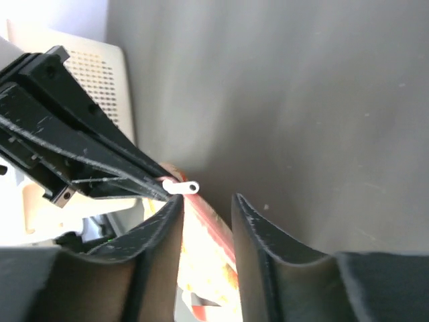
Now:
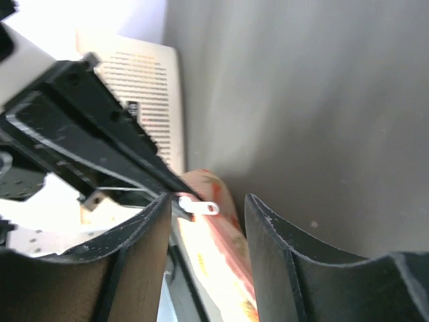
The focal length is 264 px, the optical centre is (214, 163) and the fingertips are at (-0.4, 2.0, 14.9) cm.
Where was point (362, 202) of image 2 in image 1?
[304, 184]
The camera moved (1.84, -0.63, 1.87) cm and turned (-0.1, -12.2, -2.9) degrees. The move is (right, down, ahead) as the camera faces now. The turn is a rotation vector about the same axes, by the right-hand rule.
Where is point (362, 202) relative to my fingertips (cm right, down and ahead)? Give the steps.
Match in image 1: (304, 184)
Lens distortion: small, but the shift is too small to rely on once the turn is undone
Estimated depth ≈ 19.7 cm
Right of the camera ≈ 11.2 cm
Down from the camera ≈ 3.0 cm
Offset = (right, down, depth) - fingertips = (11.2, 3.0, 19.7) - (-0.4, 2.0, 14.9) = (11.6, 1.0, 4.8) cm
Between the fingers? no
